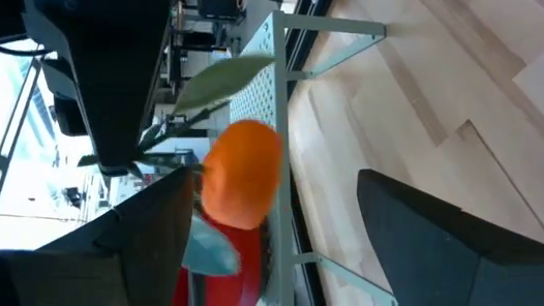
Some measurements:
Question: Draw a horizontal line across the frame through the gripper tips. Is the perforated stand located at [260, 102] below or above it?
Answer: above

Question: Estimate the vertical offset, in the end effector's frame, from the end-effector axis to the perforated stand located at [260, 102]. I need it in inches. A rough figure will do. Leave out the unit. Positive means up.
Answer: -2

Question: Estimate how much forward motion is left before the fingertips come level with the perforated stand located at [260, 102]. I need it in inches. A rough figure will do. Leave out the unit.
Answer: 10

